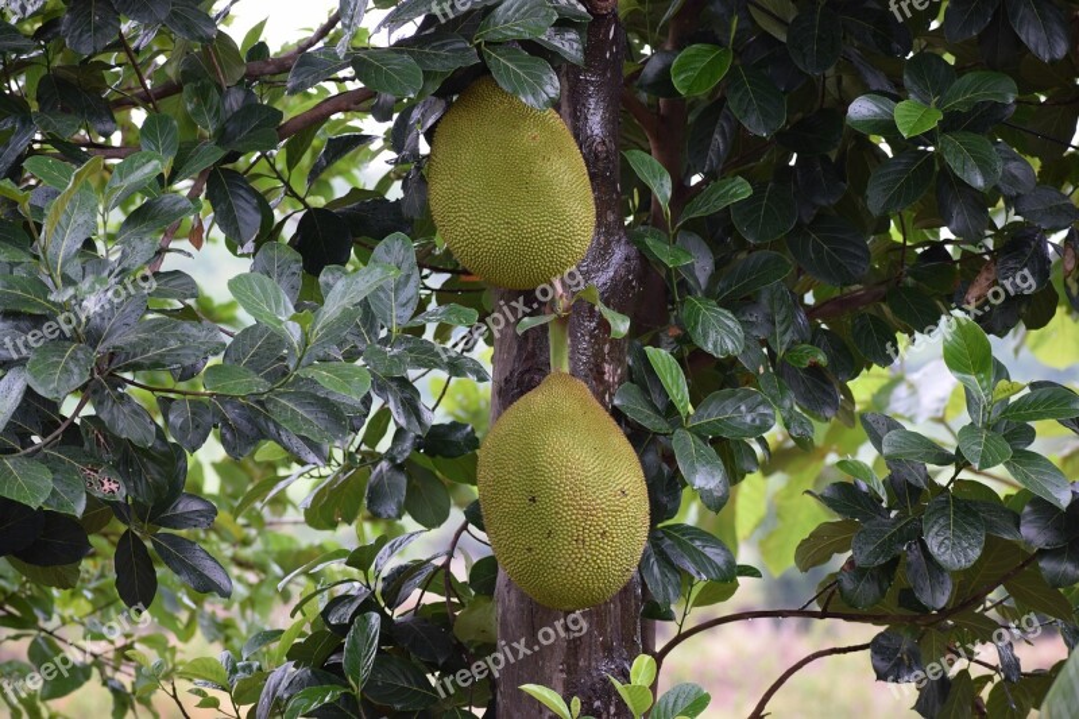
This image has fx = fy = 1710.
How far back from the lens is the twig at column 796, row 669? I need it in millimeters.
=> 2953 mm.
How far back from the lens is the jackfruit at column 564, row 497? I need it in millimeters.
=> 2363 mm.
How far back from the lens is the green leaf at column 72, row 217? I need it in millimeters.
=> 2228 mm.
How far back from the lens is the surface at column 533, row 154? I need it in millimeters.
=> 2432 mm.
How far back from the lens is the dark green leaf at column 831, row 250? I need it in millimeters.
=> 2866 mm.
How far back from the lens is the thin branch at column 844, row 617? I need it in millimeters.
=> 2913 mm.
